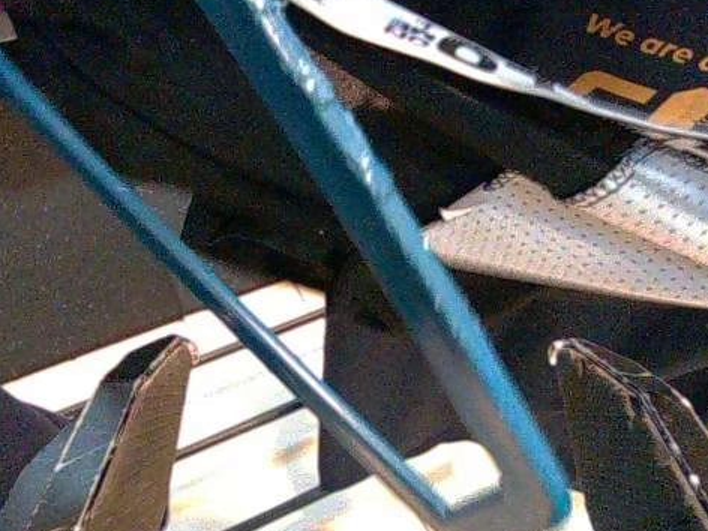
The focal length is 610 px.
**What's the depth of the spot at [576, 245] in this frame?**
0.259 m

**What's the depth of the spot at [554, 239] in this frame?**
0.259 m

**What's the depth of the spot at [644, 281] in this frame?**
0.264 m

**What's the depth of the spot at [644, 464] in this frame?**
0.081 m

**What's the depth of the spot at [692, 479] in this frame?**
0.074 m

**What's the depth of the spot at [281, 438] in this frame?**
0.872 m

